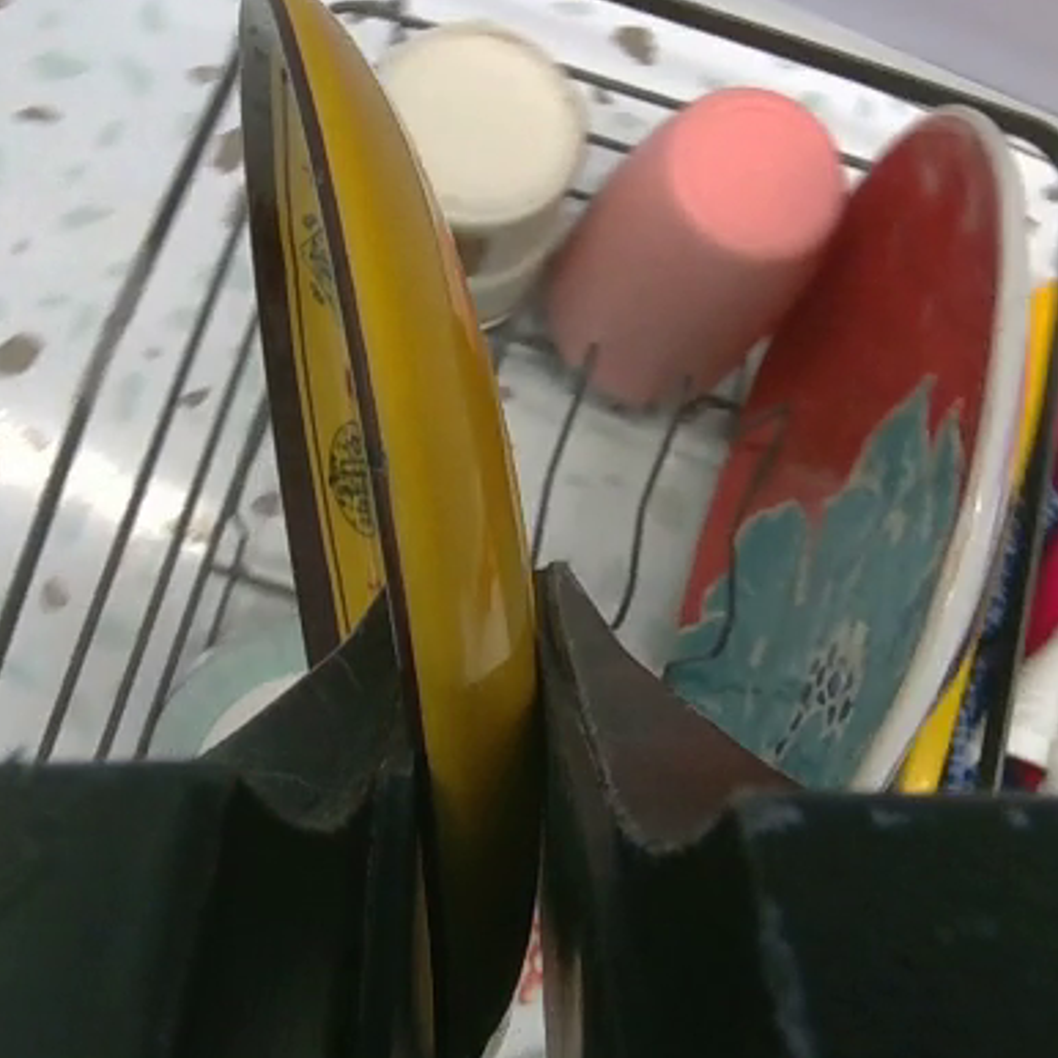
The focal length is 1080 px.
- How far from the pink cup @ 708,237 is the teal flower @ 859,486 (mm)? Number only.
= 79
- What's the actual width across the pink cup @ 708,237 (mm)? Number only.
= 67
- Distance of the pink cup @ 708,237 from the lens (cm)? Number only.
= 29.2
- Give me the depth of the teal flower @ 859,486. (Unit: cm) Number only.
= 29.1
